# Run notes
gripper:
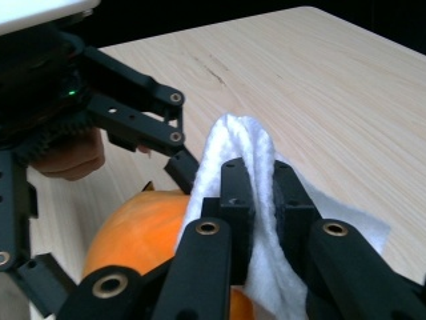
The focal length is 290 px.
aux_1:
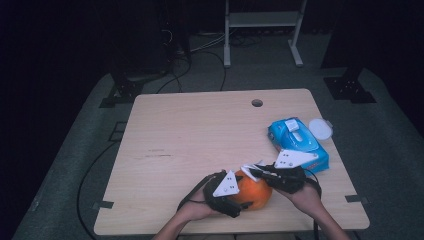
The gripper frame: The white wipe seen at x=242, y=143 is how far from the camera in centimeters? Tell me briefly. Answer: About 11.1cm.
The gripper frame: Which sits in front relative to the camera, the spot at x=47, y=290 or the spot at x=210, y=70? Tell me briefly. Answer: The spot at x=47, y=290, it seems.
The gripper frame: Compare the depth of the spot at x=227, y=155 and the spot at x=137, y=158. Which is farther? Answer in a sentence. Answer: That's the spot at x=137, y=158.
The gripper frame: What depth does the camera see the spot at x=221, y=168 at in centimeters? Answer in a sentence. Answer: I'd estimate 9.5cm.
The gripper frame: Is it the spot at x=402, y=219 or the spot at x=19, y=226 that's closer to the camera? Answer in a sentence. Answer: The spot at x=19, y=226 is nearer.
